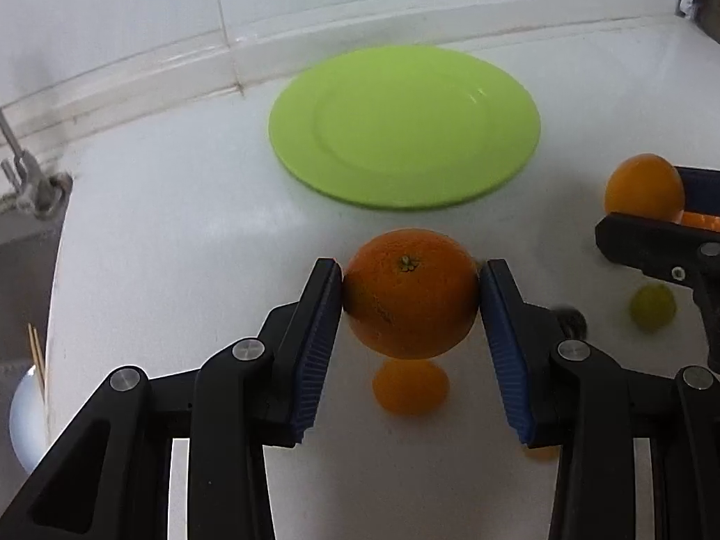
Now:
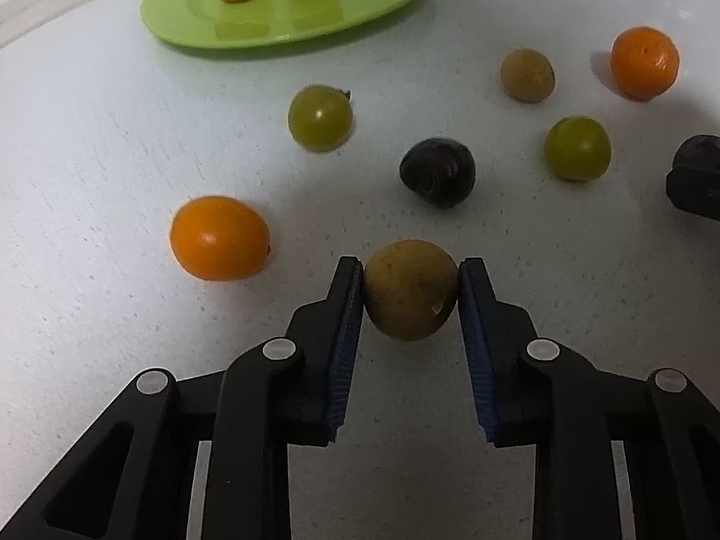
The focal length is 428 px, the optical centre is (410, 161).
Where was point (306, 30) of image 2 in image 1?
[443, 196]
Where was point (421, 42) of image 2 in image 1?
[528, 201]
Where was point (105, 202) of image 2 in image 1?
hidden
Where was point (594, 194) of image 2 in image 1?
[656, 336]
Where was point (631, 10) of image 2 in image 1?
[687, 154]
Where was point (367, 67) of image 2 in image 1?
[489, 227]
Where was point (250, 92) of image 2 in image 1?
hidden
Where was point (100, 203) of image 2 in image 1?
hidden
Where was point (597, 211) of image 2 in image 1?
[658, 349]
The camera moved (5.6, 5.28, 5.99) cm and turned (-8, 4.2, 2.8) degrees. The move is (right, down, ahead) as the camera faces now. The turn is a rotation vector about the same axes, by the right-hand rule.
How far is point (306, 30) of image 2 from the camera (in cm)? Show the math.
Same point in image 1: (443, 196)
Lens distortion: small
Without the rotation = (443, 196) rotated by (8, -4.2, -2.8) degrees = (412, 135)
Parallax in x = 412 - 306 = 106 px
Pixels from centre = 412 - 410 = 2 px
Depth = (focal length · move right - pixels from centre · move ahead) / parallax = (428 · 5.6 - 2 · 5.99) / 106 = (2396.8 - 11.98) / 106 = 2384.82 / 106 = 22.5 cm
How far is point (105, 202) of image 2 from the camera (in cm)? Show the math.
Same point in image 1: hidden, so can't triangulate
Depth ≈ 16.3 cm
